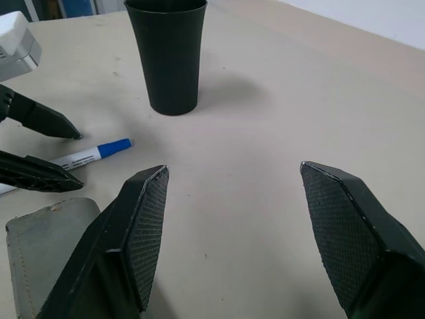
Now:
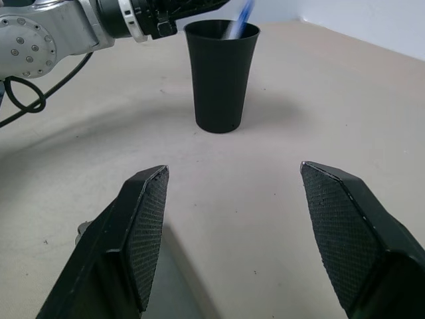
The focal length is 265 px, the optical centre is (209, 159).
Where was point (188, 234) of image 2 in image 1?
hidden
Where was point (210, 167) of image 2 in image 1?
[166, 151]
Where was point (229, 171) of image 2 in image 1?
[185, 154]
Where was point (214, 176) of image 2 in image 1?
[170, 160]
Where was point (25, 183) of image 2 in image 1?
out of view
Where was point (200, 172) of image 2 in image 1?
[155, 157]
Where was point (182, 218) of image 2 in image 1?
hidden
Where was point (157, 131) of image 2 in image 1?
[108, 116]
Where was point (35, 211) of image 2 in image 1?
out of view
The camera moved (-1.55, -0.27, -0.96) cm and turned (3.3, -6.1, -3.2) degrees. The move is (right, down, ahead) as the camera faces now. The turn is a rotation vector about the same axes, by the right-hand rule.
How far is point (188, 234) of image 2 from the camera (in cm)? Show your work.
In image 1: hidden, so can't triangulate
Estimated depth ≈ 21.3 cm
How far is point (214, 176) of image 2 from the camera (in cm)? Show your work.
In image 1: (170, 160)
Lens distortion: small
Without the rotation = (170, 160) rotated by (-3.3, 6.1, 3.2) degrees = (198, 174)
Shift in x = 198 - 214 = -16 px
Pixels from centre = 198 - 209 = -11 px
Depth = (focal length * move right - pixels from centre * move ahead) / shift = (265 * (-1.55) - (-11) * (-0.96)) / (-16) = (-410.75 - 10.56) / (-16) = -421.31 / (-16) = 26.3 cm
